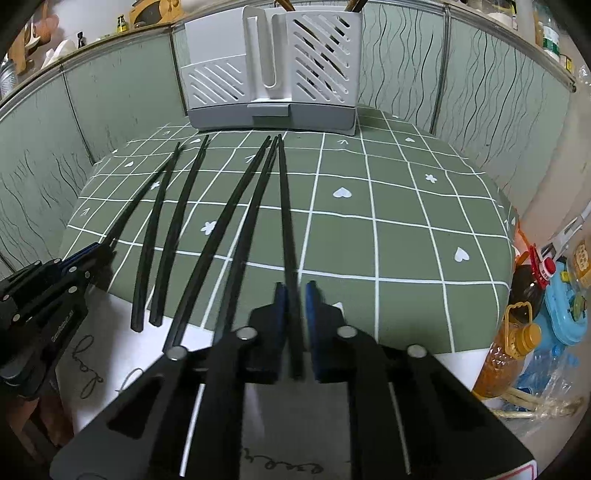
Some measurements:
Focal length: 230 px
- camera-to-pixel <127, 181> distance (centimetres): 23
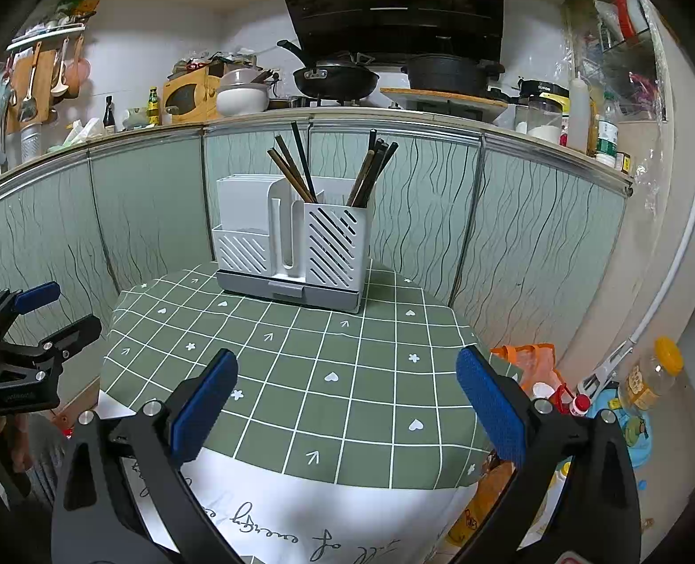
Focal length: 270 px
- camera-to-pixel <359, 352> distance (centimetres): 34
